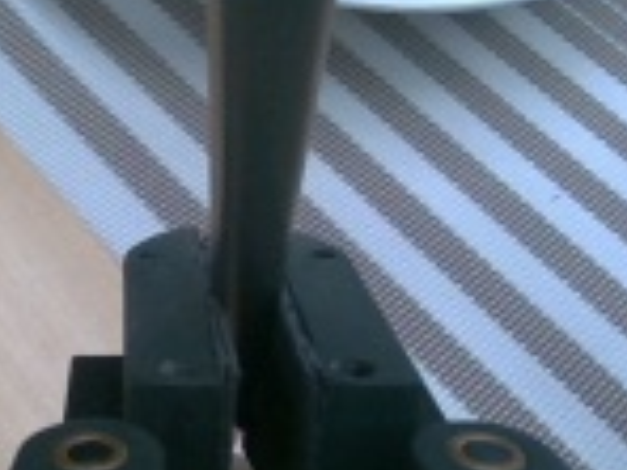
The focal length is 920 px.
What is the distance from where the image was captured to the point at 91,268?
0.678ft

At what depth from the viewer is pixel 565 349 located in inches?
8.96

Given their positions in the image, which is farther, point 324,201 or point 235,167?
point 324,201

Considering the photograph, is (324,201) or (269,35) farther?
(324,201)

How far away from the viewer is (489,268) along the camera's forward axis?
0.23 m

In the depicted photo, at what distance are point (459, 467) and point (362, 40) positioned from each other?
207 millimetres

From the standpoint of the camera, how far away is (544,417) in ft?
0.71

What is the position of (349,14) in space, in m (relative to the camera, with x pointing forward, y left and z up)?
(0.270, -0.009, 0.063)

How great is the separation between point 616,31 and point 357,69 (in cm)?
8.4

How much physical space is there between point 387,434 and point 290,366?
11mm

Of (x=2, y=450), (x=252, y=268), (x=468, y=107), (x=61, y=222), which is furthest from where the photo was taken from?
(x=468, y=107)

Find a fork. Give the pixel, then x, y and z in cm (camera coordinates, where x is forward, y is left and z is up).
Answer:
[281,2], at (5.8, 0.2, 1.4)

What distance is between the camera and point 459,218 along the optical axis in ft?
0.79

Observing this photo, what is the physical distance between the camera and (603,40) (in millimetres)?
289

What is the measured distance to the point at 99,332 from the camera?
0.20 m

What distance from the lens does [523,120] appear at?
0.867ft

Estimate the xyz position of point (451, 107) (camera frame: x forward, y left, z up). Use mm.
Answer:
(260, -36, 34)

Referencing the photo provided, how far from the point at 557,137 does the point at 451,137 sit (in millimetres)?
30
